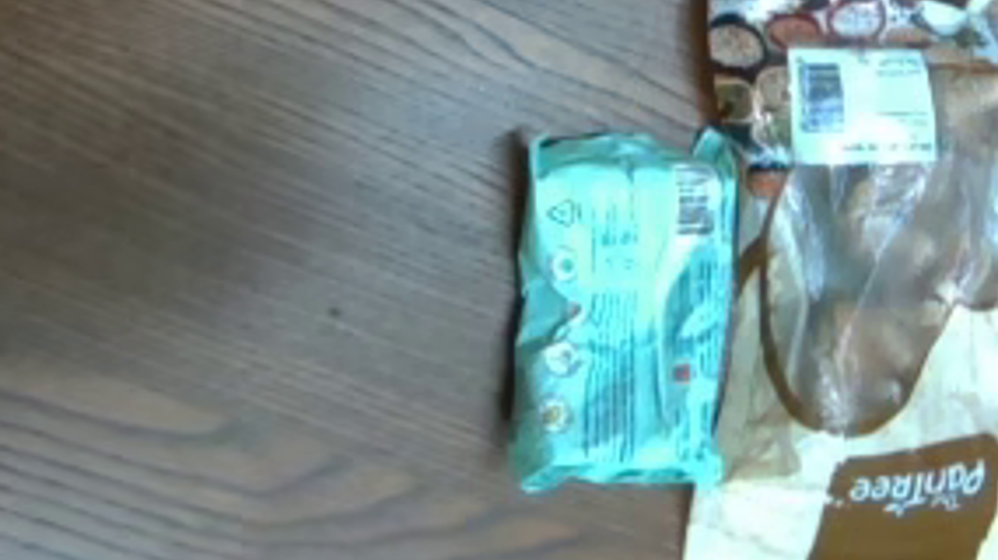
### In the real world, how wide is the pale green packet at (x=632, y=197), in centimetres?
Approximately 7 cm.

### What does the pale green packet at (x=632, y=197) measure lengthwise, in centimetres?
That's around 11 cm.

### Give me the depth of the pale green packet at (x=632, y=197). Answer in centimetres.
Around 38 cm.

